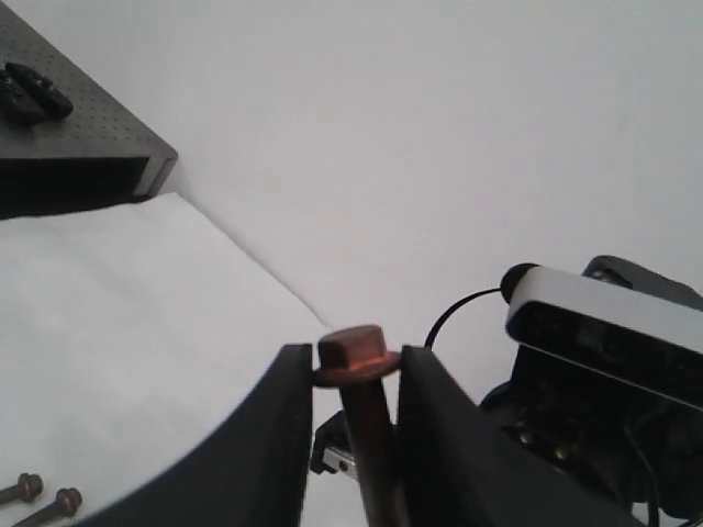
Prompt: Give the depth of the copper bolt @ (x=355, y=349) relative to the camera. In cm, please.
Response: 10.9

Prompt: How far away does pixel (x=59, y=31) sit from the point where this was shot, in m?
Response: 0.895

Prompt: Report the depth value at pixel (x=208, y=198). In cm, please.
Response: 85.7

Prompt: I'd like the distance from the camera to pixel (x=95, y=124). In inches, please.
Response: 30.1

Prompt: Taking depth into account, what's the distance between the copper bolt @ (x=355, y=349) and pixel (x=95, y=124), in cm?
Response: 76.9

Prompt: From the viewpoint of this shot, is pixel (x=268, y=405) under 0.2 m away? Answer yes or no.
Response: Yes.

